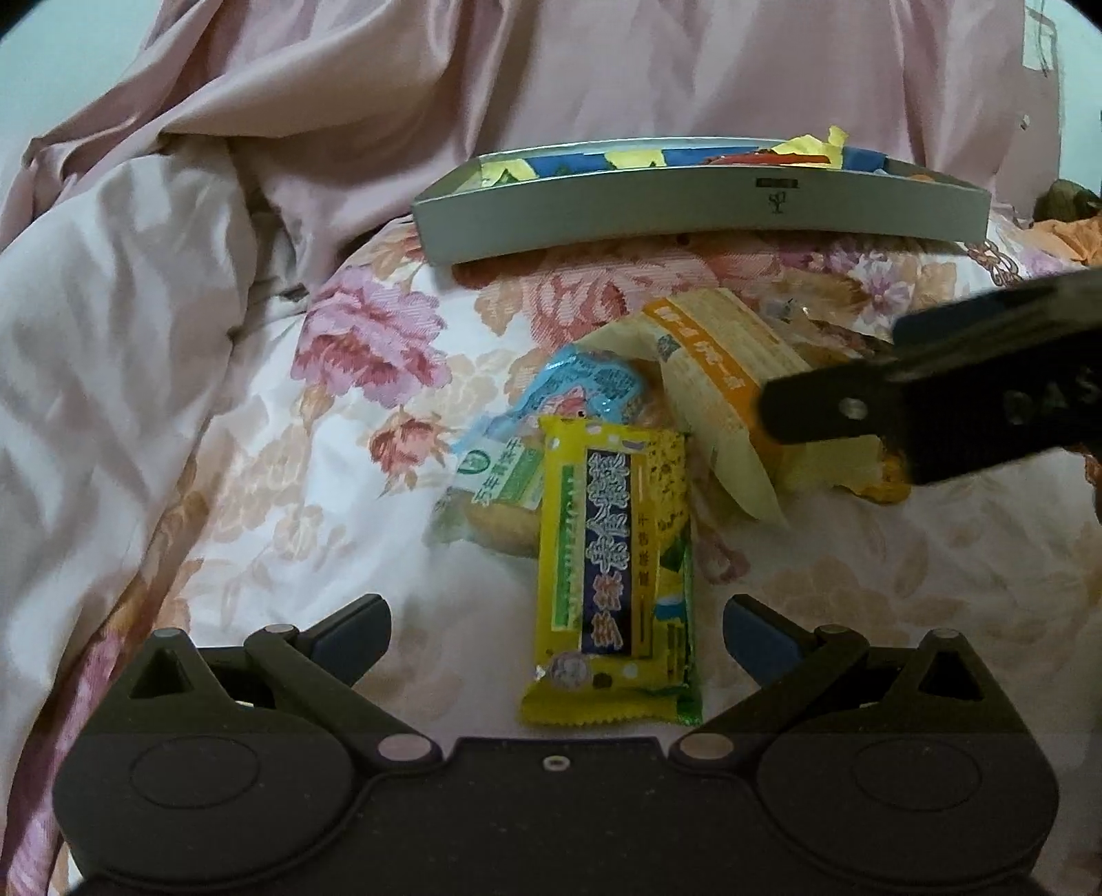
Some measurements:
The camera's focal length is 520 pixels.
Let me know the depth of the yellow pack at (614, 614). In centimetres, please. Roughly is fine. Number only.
15
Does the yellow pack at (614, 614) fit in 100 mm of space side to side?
yes
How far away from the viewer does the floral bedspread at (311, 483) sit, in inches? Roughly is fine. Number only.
9
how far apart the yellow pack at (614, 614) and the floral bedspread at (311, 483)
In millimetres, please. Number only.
169
